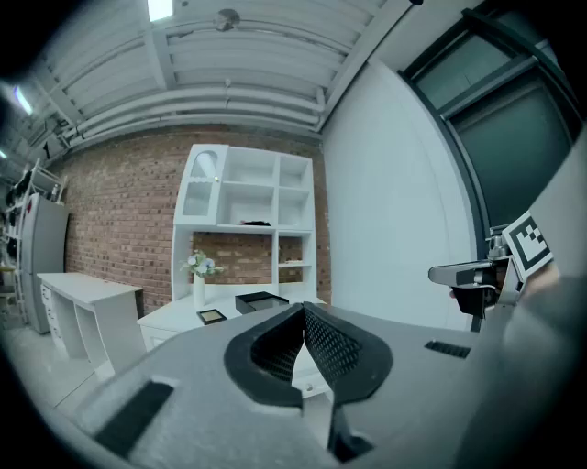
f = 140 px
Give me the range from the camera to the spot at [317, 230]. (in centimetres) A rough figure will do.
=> 137 cm
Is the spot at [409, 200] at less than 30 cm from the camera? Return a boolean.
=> False
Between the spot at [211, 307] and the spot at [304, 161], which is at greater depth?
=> The spot at [304, 161]
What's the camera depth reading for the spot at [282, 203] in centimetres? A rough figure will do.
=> 122 cm
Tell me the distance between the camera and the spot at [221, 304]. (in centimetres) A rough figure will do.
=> 74 cm
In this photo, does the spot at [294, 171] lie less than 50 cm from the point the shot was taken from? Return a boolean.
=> False
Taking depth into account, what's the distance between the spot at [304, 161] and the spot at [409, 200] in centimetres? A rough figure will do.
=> 87 cm
